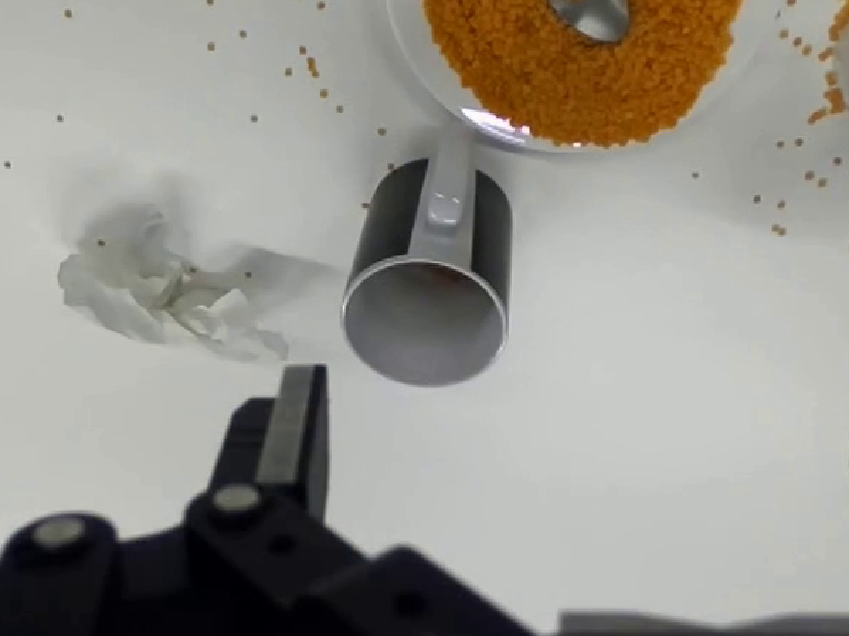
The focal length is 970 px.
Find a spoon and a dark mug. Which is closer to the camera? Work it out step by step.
Spoon: at (597, 10), depth ≈ 46.8 cm
Dark mug: at (427, 298), depth ≈ 55.9 cm
Comparison: 46.8 < 55.9
Closer: spoon
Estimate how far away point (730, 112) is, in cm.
51.1
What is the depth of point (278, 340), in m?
0.604
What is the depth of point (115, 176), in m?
0.585
